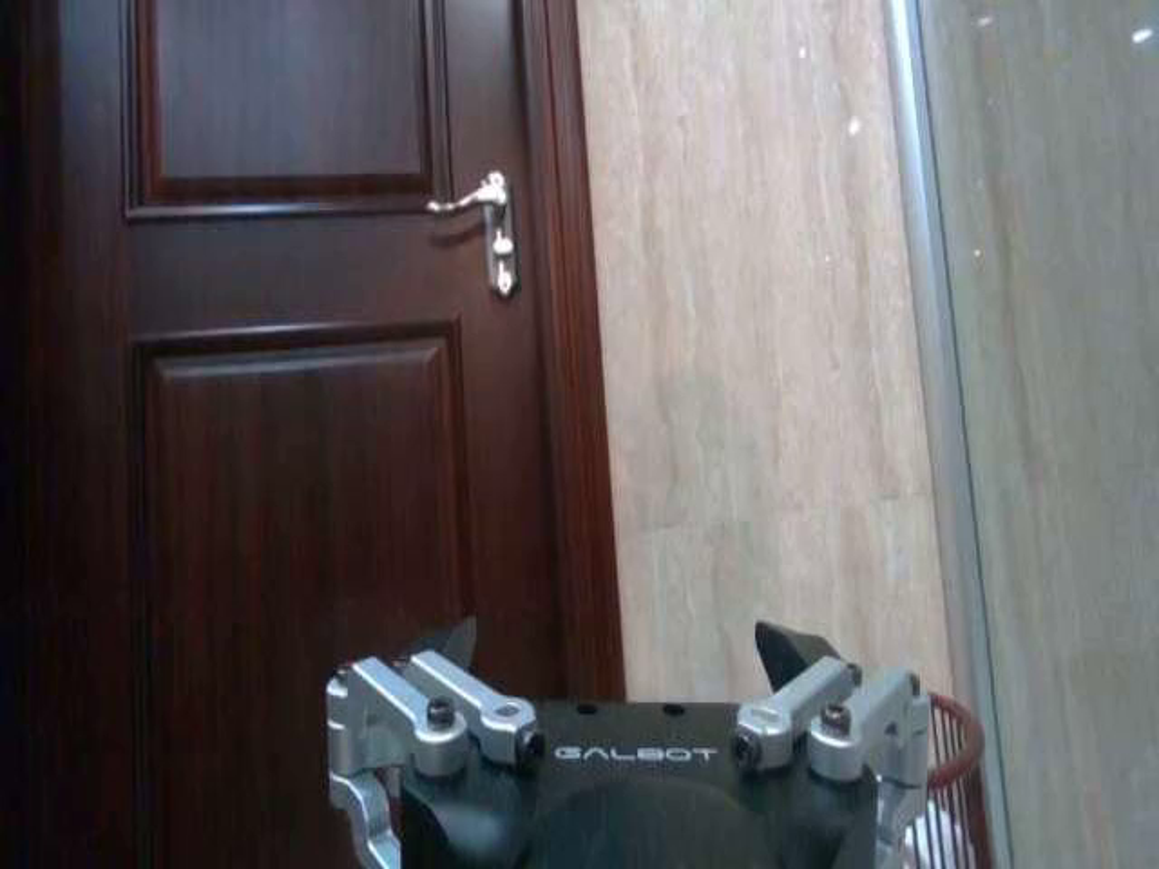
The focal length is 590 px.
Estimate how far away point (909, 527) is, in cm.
85.2
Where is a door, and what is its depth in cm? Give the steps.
Location: (308, 415)
Edge pixels: (29, 434), (599, 429)
Span in pixels = sqrt((599 - 29)^2 + (434 - 429)^2) = 570 px
Real span: about 73.6 cm
Distance from the camera = focal length * real span / span in pixels = 590 * 73.6 / 570 = 76.2 cm
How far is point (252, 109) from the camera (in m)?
0.846
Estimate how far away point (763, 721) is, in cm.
13.1
